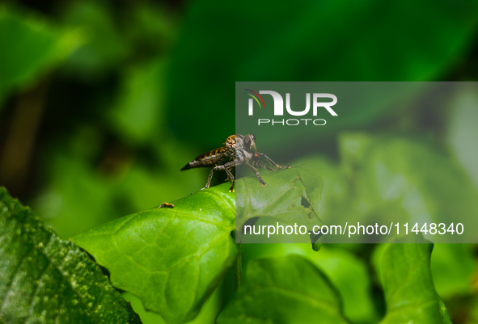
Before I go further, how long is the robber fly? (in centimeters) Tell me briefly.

Somewhere around 2.3 centimetres.

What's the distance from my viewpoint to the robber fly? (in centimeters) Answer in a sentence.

I'd estimate 9.8 centimetres.

